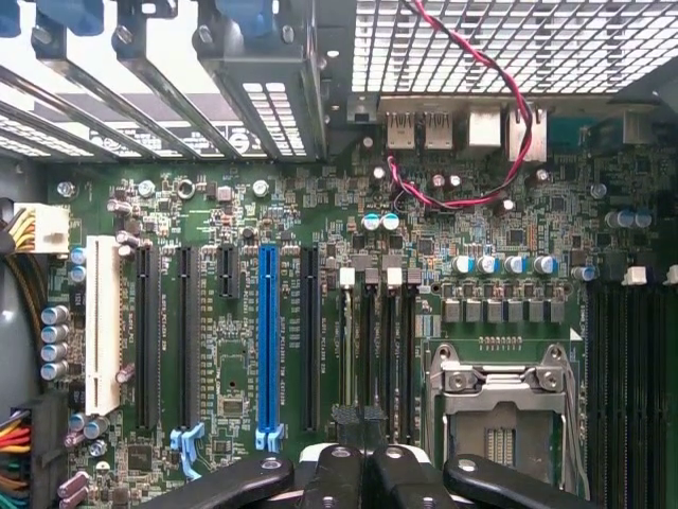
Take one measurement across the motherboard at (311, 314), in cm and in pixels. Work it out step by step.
True size ≈ 26.9 cm
Edge pixels: (72, 321), (591, 308)
Size in pixels = √((591 − 72)² + (321 − 308)²) = 519 px
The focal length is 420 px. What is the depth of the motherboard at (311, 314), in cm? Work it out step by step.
Distance = focal length × true size / size in pixels = 420 × 26.9 / 519 = 21.8 cm
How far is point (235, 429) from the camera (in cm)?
21.4
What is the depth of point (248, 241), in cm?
21.5
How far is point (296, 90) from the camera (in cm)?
12.3
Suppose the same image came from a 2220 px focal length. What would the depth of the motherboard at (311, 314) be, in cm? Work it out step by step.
Distance = focal length × true size / size in pixels = 2220 × 26.9 / 519 = 115.1 cm
